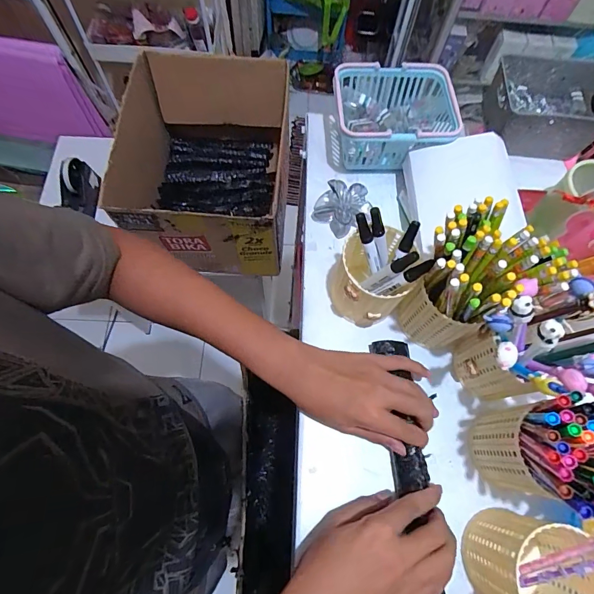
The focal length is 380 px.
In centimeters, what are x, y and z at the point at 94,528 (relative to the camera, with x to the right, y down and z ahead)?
(-18.1, 20.8, 34.7)

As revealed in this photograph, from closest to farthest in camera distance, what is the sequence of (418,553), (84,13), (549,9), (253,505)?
(418,553)
(253,505)
(84,13)
(549,9)

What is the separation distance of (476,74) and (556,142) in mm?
1073

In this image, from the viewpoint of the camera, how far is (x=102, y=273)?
40.2cm

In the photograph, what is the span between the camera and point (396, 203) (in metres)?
0.549

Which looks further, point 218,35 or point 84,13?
point 218,35

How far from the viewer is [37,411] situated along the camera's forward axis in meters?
0.304

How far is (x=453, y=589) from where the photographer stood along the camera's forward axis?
36.9cm

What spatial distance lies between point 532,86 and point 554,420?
1.552ft

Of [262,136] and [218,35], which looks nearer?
[262,136]

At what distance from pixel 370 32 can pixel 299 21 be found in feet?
1.275

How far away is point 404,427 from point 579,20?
4.727 ft

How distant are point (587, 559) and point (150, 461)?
1.401 feet

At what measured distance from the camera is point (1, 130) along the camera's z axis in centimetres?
120.7

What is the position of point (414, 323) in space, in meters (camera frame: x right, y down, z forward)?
(0.135, 0.030, 0.429)

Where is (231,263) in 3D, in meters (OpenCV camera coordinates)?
(-0.144, -0.075, 0.839)

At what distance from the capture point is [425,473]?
1.266ft

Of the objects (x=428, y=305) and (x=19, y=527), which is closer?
(x=19, y=527)

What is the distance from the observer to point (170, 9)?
3.039 feet

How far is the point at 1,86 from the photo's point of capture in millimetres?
1072

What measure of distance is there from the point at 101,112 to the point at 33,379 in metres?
1.101

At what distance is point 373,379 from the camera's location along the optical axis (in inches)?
14.86

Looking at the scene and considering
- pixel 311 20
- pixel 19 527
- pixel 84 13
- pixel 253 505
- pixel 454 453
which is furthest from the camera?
pixel 311 20
